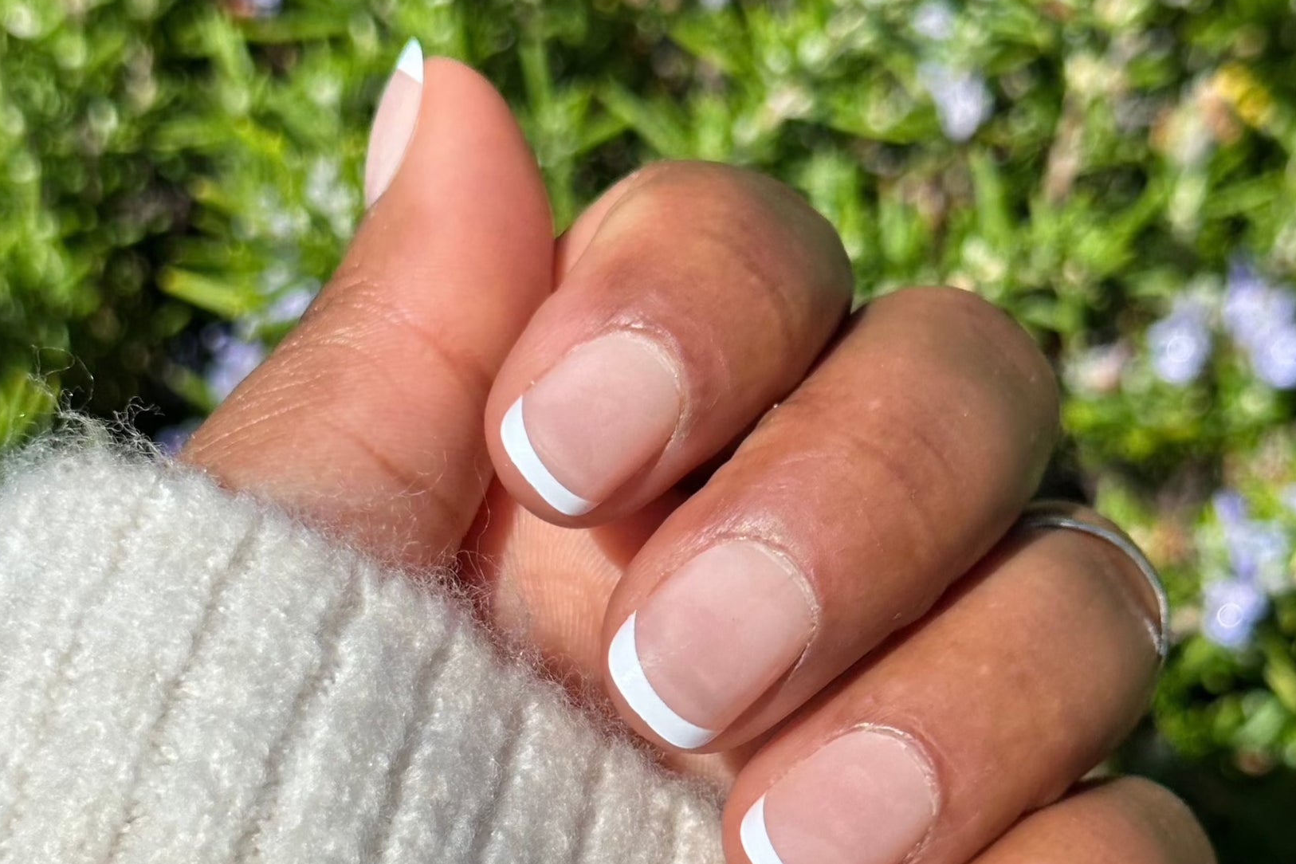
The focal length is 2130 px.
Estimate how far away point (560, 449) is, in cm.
12.0
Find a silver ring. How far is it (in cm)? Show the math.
Position in the image: (1117, 542)
Endpoints: (1032, 502), (1170, 615)
Size in pixels = √((1170 − 1032)² + (615 − 502)²) = 178 px
Actual size ≈ 1.2 cm
Distance = focal length × actual size ÷ size in pixels = 2130 × 1.2 ÷ 178 = 14.4 cm
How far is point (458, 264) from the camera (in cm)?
13.6
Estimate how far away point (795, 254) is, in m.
0.132
